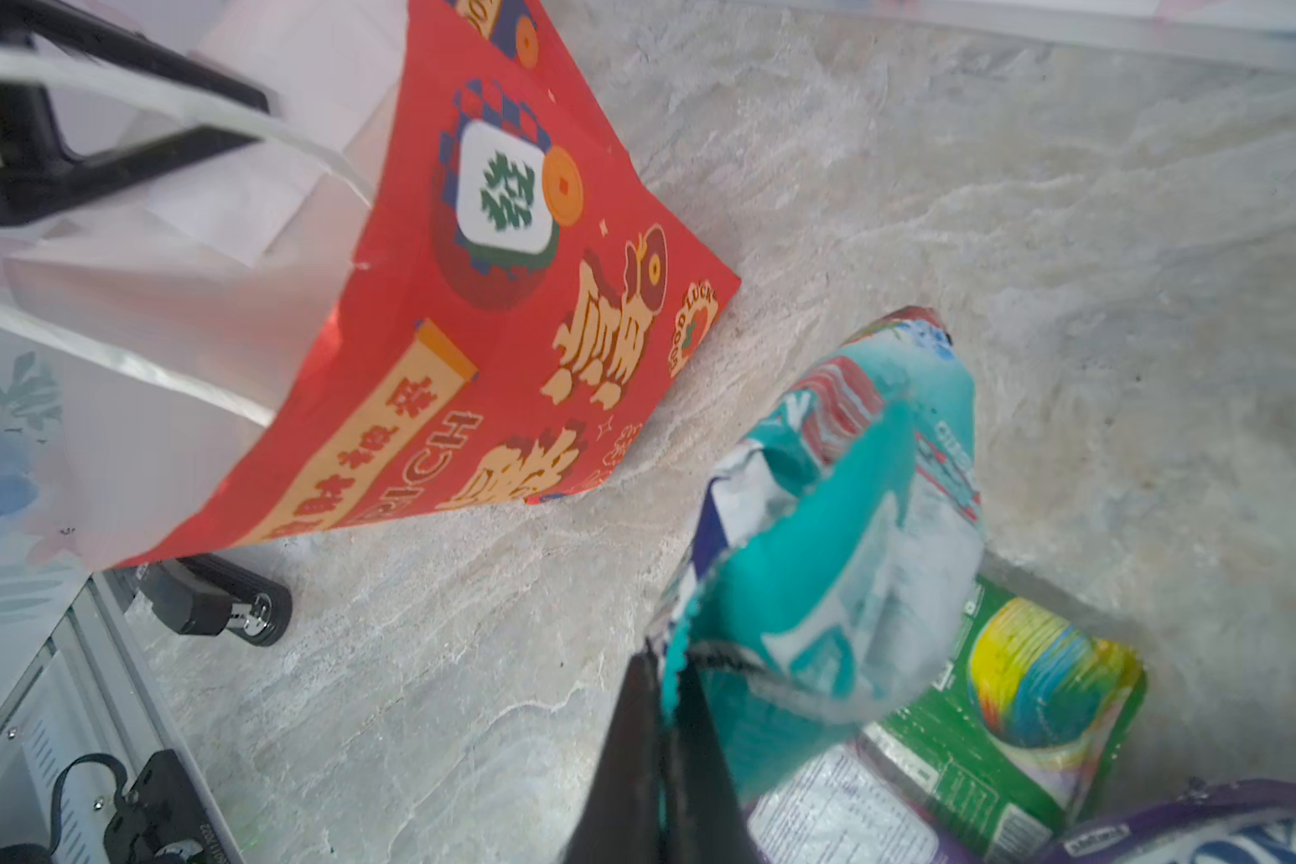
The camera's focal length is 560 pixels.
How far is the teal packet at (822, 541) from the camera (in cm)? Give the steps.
Physical size: about 5.0 cm
Opposite edges: (733, 449), (942, 665)
Size in the image = sqrt((942 - 733)^2 + (665 - 449)^2) = 301 px
Distance from the camera = focal length * physical size / size in the image = 560 * 5.0 / 301 = 9.3 cm
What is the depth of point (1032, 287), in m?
0.32
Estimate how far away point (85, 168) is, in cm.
18.0
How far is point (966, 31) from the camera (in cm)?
38.9
